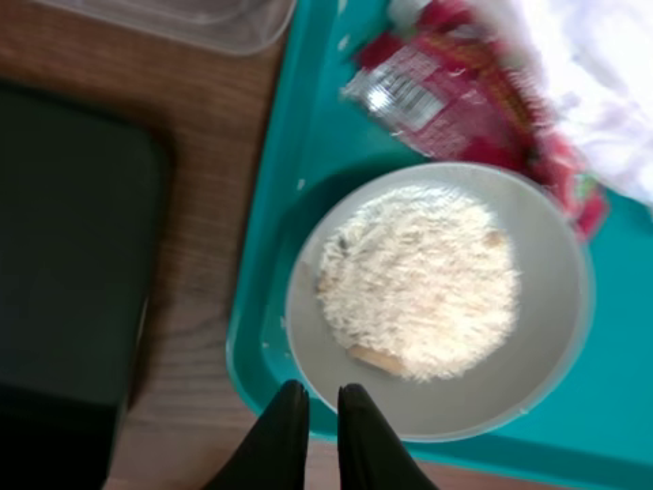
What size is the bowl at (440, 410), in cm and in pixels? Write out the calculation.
Actual size ≈ 12.7 cm
Edge pixels: (286, 302), (589, 302)
Apparent size = 589 − 286 = 303 px
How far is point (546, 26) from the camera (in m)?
0.160
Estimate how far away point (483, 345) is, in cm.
21.3
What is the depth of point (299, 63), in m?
0.183
